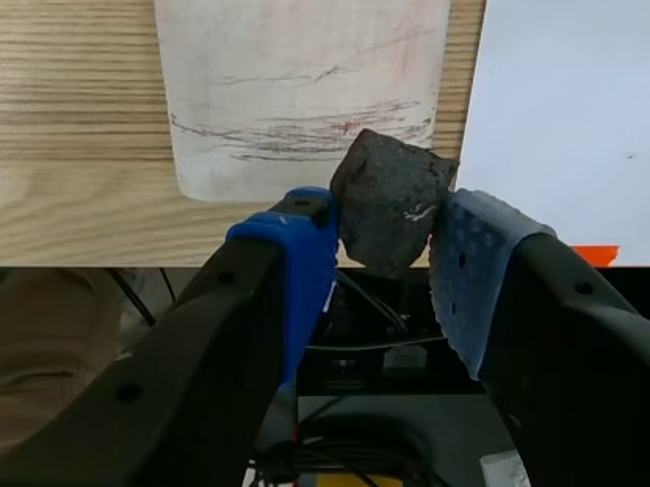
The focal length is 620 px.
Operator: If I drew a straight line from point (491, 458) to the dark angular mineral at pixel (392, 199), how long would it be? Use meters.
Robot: Somewhere around 0.436 meters.
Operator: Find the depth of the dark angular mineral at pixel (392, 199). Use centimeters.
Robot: I'd estimate 12.3 centimeters.
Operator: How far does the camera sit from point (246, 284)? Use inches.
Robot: 3.9 inches, roughly.
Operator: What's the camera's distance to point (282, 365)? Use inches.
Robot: 4.8 inches from the camera.
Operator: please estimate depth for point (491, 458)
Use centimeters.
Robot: It's about 50.2 centimeters away.
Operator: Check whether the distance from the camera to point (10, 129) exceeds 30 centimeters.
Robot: No
